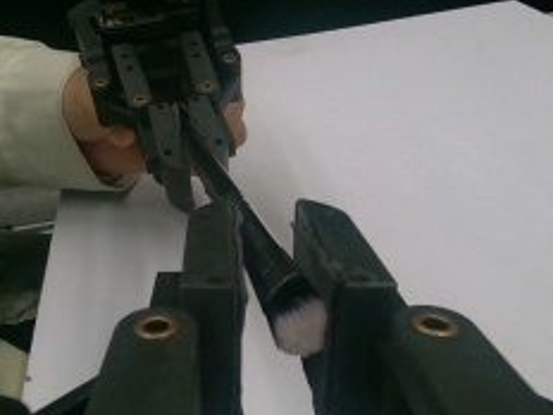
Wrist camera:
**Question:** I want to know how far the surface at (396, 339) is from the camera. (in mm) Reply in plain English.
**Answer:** Roughly 70 mm.

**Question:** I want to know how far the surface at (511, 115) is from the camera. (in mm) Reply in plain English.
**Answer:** Roughly 416 mm.

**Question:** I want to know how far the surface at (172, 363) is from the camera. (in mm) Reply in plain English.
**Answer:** Roughly 60 mm.

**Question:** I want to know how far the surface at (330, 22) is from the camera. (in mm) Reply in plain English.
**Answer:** Roughly 957 mm.

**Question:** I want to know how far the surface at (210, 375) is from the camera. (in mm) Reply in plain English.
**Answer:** Roughly 73 mm.

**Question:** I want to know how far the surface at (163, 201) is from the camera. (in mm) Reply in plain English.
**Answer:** Roughly 349 mm.

